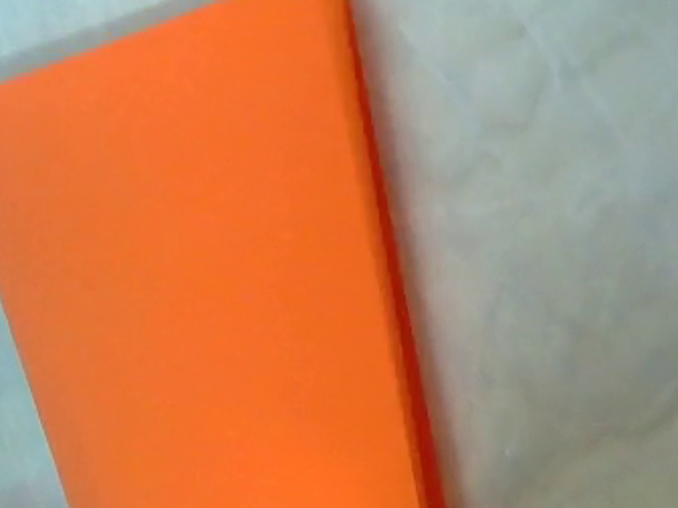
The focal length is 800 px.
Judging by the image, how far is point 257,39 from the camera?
0.321ft

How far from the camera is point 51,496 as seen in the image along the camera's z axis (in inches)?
6.85

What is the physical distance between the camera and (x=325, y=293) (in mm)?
100

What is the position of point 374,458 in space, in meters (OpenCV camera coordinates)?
(0.005, 0.026, 0.100)

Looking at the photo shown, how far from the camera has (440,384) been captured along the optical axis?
0.09 meters

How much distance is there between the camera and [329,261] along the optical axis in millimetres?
98

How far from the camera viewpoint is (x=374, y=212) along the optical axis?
0.301ft

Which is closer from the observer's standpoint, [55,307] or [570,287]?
[570,287]

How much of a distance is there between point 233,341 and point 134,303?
0.076 ft

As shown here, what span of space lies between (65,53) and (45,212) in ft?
0.09

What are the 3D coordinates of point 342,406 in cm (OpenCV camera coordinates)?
(0.0, 2.0, 10.2)

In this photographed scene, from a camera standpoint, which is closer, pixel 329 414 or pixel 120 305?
pixel 329 414

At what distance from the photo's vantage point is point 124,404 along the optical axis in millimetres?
140

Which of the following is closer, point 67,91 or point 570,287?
point 570,287

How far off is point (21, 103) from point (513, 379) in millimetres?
95

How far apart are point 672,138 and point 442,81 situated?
0.03 meters

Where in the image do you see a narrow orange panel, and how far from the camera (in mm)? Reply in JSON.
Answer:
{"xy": [192, 325], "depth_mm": 120}

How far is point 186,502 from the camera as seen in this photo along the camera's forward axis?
0.13 meters
